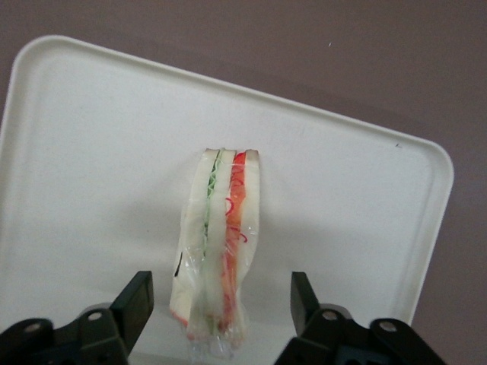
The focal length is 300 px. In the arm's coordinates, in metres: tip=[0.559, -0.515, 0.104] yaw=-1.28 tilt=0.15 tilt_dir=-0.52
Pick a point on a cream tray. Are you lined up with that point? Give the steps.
Cream tray: pixel (91, 152)
Where the gripper would land: (222, 273)
Gap right in the image ≈ -0.104 m
Gap up in the image ≈ 0.076 m
Image right, in the arm's axes = (cos(yaw), sin(yaw)) = (cos(-1.28), sin(-1.28)) = (0.287, -0.958)
Image up, in the arm's axes = (-sin(yaw), cos(yaw)) = (0.958, 0.287)
Move = gap right · image right + gap up · image up = -0.104 · (0.287, -0.958) + 0.076 · (0.958, 0.287) = (0.043, 0.121) m
Target = tip + move = (0.559, -0.515) + (0.043, 0.121) = (0.602, -0.394) m
Distance to move = √(0.043² + 0.121²) = 0.128 m
Lined up (within 0.02 m)? 0.128 ≥ 0.02, so no
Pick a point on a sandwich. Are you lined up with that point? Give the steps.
Sandwich: pixel (221, 227)
Where the gripper would land: (222, 273)
Gap right in the image ≈ 0.000 m
Gap up in the image ≈ 0.023 m
Image right, in the arm's axes = (cos(yaw), sin(yaw)) = (cos(-1.28), sin(-1.28)) = (0.287, -0.958)
Image up, in the arm's axes = (-sin(yaw), cos(yaw)) = (0.958, 0.287)
Move = gap right · image right + gap up · image up = 0.000 · (0.287, -0.958) + 0.023 · (0.958, 0.287) = (0.022, 0.007) m
Target = tip + move = (0.559, -0.515) + (0.022, 0.007) = (0.581, -0.508) m
Distance to move = √(0.022² + 0.007²) = 0.023 m
Lined up (within 0.02 m)? 0.023 ≥ 0.02, so no
